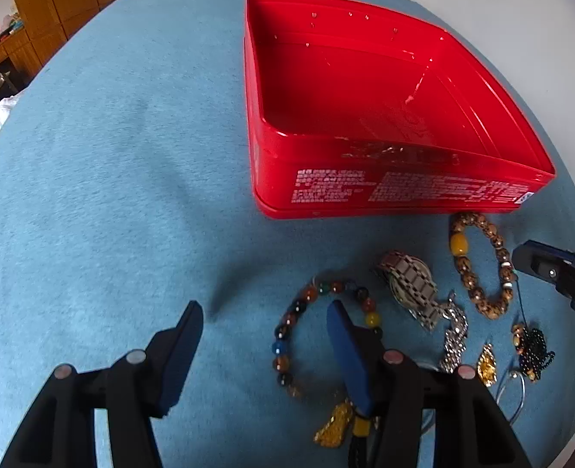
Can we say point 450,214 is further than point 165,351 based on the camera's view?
Yes

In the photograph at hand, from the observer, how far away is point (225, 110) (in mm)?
175

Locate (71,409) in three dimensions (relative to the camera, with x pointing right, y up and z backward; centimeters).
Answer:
(-5.4, -4.4, -3.8)

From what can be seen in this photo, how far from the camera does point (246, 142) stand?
0.163m

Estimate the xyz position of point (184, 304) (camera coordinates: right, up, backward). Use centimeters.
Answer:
(-5.0, -3.4, -11.9)

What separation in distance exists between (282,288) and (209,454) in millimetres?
93

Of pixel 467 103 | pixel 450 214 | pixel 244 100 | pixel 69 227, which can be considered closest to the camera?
pixel 69 227

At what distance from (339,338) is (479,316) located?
4.52 inches

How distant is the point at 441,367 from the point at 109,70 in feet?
1.263

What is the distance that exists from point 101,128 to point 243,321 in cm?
18.4

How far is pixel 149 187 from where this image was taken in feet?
0.469

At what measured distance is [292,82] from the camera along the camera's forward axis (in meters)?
0.196

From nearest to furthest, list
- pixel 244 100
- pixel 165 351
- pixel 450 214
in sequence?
pixel 165 351 < pixel 450 214 < pixel 244 100

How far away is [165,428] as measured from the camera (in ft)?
0.300

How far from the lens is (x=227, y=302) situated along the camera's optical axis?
0.122 meters

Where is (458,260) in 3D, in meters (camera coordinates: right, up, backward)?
(0.111, -0.016, -0.145)

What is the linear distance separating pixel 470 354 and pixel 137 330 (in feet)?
0.630

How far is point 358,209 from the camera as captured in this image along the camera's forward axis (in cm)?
13.9

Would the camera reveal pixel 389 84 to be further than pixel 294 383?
Yes

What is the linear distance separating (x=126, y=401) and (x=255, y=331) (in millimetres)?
76

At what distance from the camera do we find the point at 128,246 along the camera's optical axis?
127mm

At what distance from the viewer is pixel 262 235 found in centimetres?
13.8

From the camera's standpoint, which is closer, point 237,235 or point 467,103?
point 237,235
